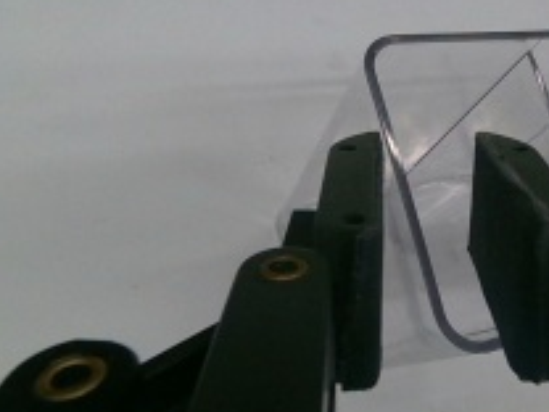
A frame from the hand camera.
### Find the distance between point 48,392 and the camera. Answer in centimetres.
About 6.4 cm from the camera.

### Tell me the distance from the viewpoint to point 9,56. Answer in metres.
Maybe 0.205 m.

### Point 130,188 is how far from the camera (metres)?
Somewhere near 0.197 m.

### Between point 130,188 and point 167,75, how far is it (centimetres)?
About 4.4 cm, straight-line.

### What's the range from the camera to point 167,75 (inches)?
Somewhere near 8.3 in.

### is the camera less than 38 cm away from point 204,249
Yes.

